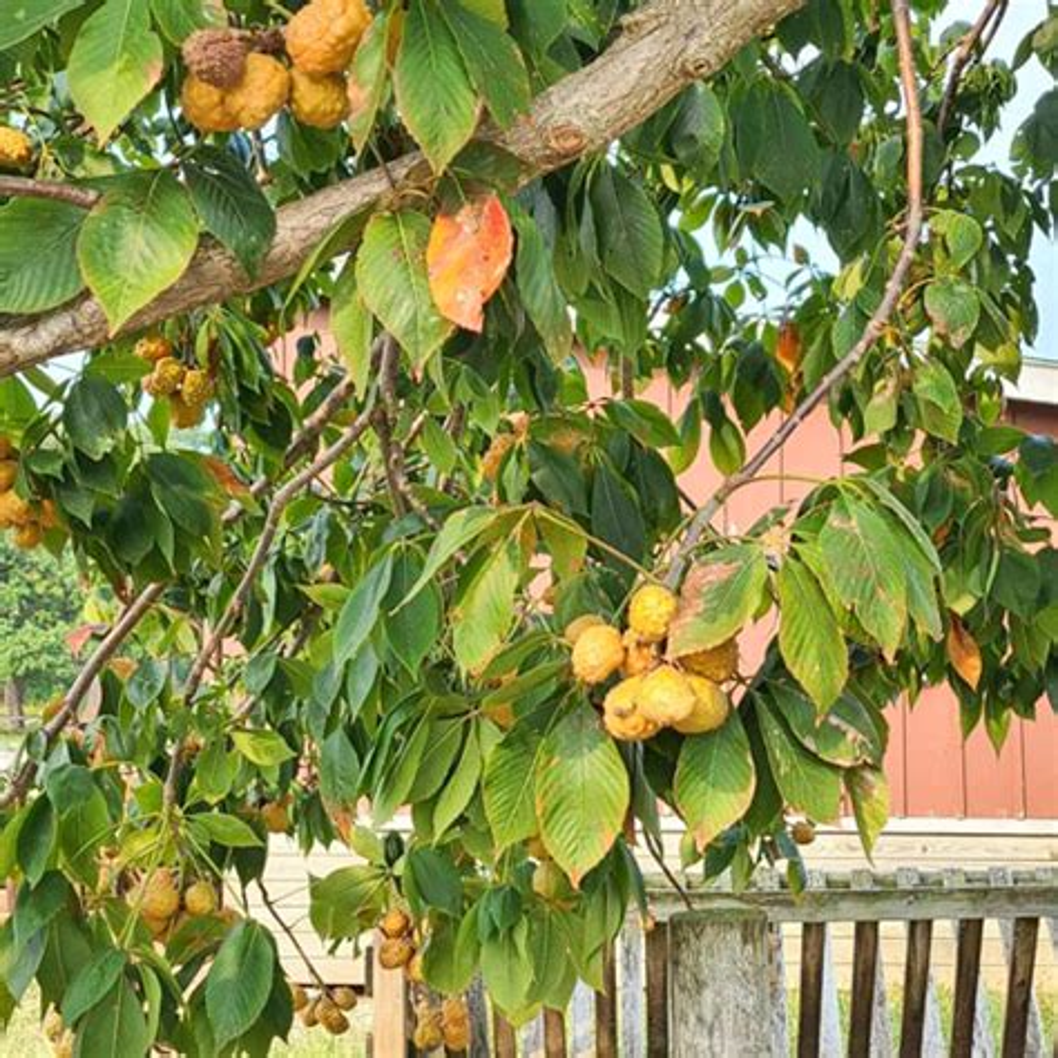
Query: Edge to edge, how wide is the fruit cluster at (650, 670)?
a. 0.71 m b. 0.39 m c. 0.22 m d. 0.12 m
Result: d
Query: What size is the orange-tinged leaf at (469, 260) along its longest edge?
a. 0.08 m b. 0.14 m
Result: a
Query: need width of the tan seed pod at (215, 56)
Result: 0.04 m.
